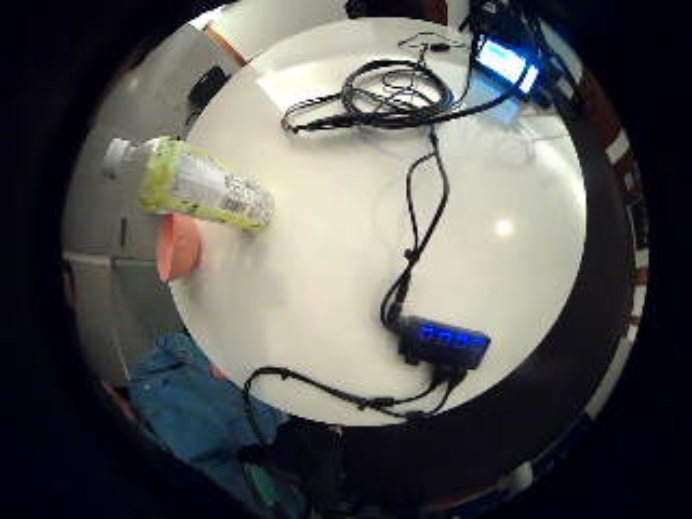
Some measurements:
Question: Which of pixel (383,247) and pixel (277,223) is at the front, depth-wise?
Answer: pixel (383,247)

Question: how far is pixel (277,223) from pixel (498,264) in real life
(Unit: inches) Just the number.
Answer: 10.4

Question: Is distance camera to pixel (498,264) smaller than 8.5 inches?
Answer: Yes.

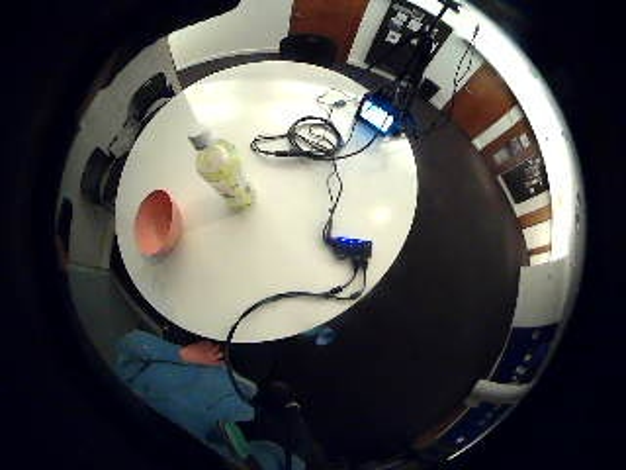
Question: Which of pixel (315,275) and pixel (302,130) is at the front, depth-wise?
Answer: pixel (315,275)

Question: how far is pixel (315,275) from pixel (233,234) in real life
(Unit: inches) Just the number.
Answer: 7.9

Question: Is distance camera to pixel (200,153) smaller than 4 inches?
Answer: No.

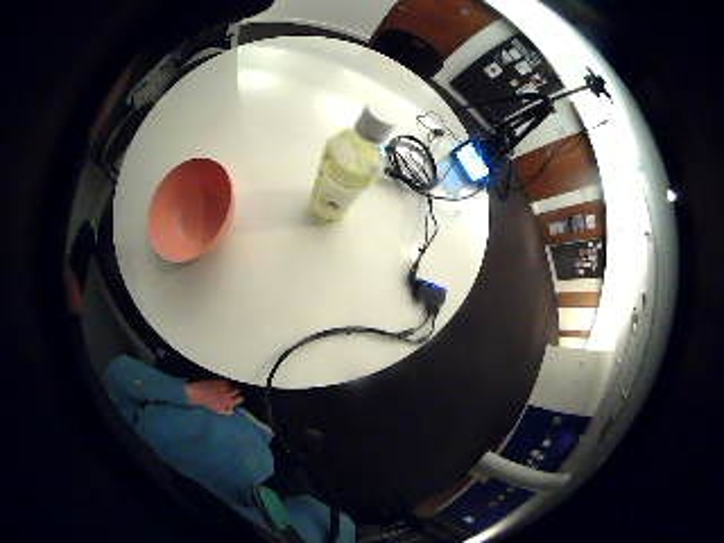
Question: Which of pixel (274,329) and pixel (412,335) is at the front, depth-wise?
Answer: pixel (274,329)

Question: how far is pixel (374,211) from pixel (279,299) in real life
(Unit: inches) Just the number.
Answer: 9.4

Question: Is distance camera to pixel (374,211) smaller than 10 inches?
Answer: No.

